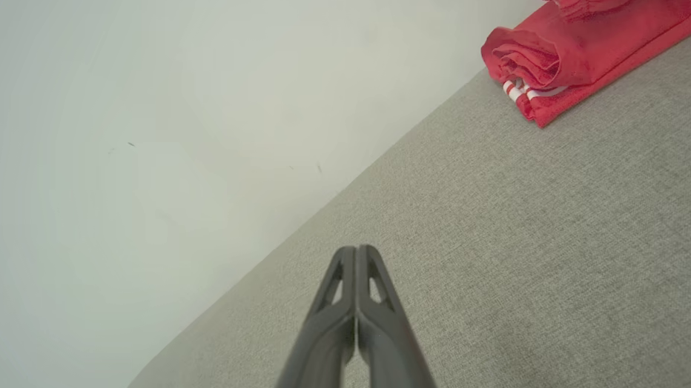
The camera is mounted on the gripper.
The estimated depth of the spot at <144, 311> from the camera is 76.1 centimetres.
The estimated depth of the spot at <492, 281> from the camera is 20.9 centimetres.
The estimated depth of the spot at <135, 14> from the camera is 55.5 centimetres.
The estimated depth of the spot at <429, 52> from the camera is 57.4 centimetres.
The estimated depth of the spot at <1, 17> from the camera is 51.8 centimetres.
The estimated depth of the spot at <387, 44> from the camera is 57.1 centimetres.
